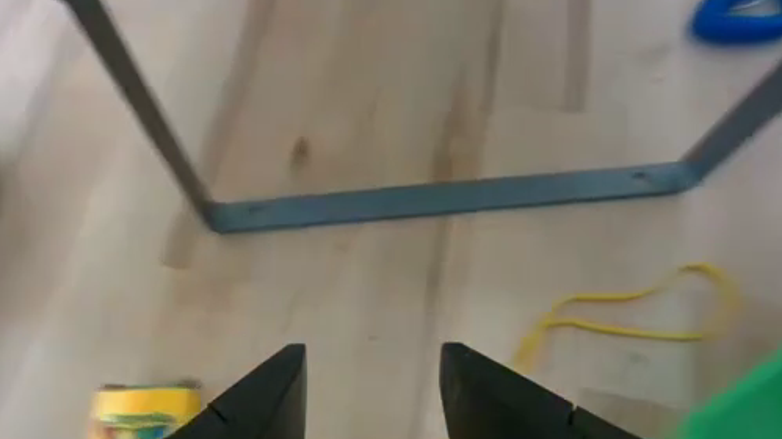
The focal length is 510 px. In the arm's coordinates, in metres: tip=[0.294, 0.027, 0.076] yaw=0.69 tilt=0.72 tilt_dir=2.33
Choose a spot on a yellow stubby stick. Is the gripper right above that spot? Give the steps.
Yellow stubby stick: pixel (143, 420)
Where the gripper would land: (372, 409)
Offset right in the picture ~ -0.085 m
Offset up in the picture ~ -0.005 m
Picture right, in the arm's axes = (cos(yaw), sin(yaw)) = (cos(0.69), sin(0.69)) = (0.771, 0.637)
Picture up, in the arm's axes = (-sin(yaw), cos(yaw)) = (-0.637, 0.771)
Move = offset right * picture right + offset up * picture up = -0.085 * (0.771, 0.637) + (-0.005) * (-0.637, 0.771) = (-0.062, -0.058) m
Target = tip + move = (0.294, 0.027) + (-0.062, -0.058) = (0.232, -0.031) m
Distance to move = sqrt((-0.062)**2 + (-0.058)**2) = 0.085 m
Lined up (within 0.02 m)? 0.085 >= 0.02, so no
